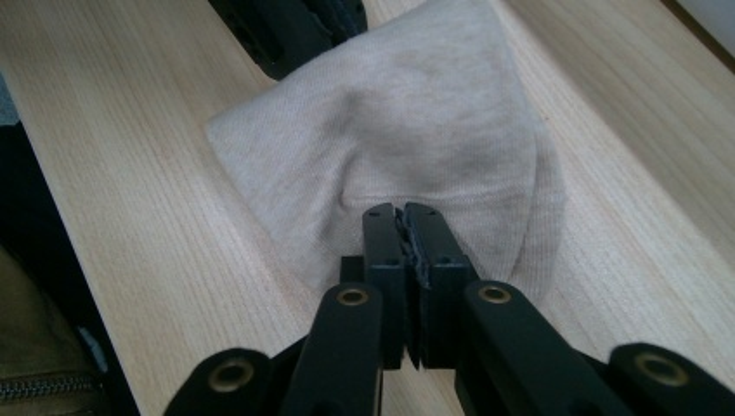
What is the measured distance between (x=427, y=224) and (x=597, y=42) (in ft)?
0.35

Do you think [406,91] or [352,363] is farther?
[406,91]

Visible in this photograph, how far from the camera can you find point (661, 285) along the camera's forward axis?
0.11 meters

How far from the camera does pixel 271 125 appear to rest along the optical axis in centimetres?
9.0

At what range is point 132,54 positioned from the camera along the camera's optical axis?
5.65 inches

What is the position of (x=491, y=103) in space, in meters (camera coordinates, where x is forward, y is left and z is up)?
(0.086, -0.028, 0.024)

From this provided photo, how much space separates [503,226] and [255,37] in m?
0.08

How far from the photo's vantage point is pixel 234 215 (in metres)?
0.13

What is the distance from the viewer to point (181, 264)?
0.407 feet

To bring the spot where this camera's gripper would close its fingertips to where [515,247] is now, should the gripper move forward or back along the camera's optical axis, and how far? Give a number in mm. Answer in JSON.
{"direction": "back", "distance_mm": 21}

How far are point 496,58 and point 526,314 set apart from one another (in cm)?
6.4

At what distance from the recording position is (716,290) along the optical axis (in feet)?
0.37

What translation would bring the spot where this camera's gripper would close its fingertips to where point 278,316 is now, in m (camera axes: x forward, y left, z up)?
(0.006, 0.037, -0.028)

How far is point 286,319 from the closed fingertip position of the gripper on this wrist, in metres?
0.04

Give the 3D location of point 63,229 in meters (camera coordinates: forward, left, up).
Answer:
(0.211, 0.171, -0.012)

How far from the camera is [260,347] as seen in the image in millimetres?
117

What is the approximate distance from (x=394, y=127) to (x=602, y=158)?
79 mm

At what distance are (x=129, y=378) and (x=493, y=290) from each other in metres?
0.12

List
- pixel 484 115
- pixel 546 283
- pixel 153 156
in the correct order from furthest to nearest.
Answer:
pixel 153 156
pixel 546 283
pixel 484 115

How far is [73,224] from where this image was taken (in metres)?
0.13

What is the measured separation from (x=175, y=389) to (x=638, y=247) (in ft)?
0.49

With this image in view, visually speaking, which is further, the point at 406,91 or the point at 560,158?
the point at 560,158

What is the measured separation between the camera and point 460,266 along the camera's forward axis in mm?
65

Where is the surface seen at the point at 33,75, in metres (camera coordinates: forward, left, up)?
(0.144, 0.128, 0.051)

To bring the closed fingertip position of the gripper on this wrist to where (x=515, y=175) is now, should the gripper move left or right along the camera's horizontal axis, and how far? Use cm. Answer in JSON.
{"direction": "right", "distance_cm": 2.6}

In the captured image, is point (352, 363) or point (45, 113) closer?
point (352, 363)

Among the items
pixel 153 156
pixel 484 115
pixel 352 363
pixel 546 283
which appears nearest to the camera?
pixel 352 363
